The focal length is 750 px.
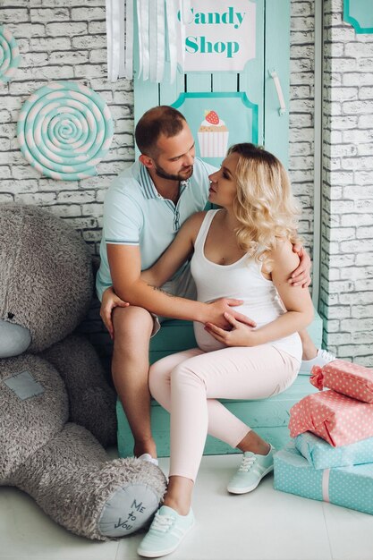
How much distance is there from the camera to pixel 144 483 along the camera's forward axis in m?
2.15

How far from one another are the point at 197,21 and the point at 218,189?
2.69 feet

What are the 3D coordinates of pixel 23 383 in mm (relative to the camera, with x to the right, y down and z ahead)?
(-576, 365, 2646)

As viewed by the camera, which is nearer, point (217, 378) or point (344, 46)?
point (217, 378)

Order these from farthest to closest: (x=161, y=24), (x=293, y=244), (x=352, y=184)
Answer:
(x=352, y=184), (x=293, y=244), (x=161, y=24)

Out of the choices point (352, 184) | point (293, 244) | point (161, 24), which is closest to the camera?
point (161, 24)

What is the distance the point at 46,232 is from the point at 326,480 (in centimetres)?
137

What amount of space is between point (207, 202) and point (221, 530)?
1.28 m

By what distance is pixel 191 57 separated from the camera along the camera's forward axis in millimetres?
2945

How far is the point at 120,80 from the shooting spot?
297 centimetres

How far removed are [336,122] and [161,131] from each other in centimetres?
81

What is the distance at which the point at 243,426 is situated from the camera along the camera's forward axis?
249cm

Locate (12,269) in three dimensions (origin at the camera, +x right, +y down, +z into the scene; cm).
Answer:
(-64, -4, 274)

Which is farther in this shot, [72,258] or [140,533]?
[72,258]

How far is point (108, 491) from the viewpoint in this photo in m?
2.12

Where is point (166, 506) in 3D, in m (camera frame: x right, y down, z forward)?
(-0.06, 0.65, 2.16)

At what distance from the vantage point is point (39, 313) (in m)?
2.75

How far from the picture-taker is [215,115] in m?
2.98

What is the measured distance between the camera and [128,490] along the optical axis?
2125 mm

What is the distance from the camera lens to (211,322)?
8.19 feet

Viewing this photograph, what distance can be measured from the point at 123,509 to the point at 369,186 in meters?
1.64

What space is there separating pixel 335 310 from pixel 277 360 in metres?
0.72

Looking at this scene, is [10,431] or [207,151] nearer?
[10,431]
